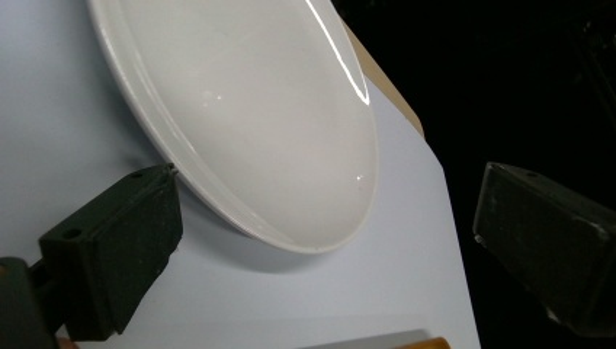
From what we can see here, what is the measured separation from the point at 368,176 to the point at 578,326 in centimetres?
15.8

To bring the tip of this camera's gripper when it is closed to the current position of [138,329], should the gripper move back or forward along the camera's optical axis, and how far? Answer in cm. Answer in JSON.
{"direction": "back", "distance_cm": 1.8}

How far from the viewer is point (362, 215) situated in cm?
19.2

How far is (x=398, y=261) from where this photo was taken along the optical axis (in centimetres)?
26.9

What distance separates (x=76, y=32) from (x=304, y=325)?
148 millimetres

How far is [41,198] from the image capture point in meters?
0.082

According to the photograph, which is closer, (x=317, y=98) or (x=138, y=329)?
(x=138, y=329)

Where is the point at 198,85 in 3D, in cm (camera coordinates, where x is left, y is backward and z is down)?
(4.7, -13.6, -3.9)

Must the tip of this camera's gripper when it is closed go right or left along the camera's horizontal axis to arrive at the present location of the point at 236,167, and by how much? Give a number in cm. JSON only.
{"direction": "left", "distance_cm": 4.2}

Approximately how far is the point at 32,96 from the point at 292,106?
0.127 m

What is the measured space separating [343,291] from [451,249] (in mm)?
300

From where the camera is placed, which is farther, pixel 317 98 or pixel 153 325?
pixel 317 98

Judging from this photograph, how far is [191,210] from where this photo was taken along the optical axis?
0.386 ft

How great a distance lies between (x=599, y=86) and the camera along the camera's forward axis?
958 mm

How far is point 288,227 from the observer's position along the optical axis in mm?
152

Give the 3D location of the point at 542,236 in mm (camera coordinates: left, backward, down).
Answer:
(-55, -73, 14)

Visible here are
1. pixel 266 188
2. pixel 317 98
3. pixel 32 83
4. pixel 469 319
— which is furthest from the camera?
pixel 469 319

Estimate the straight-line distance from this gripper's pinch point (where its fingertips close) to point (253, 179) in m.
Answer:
0.051

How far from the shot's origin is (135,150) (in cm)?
10.7

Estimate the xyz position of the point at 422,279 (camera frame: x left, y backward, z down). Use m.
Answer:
(-0.111, -0.305, 0.102)

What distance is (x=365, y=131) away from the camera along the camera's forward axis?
0.241 meters

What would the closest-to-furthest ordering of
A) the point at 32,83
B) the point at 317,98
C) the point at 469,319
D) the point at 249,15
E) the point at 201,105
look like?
the point at 32,83 → the point at 201,105 → the point at 249,15 → the point at 317,98 → the point at 469,319

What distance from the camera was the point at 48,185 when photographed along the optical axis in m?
0.084

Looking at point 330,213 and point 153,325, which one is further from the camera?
point 330,213

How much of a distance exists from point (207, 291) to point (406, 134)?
323mm

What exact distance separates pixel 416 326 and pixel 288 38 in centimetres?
25.0

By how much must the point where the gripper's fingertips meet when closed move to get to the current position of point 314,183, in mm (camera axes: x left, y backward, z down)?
(6, -77, 4)
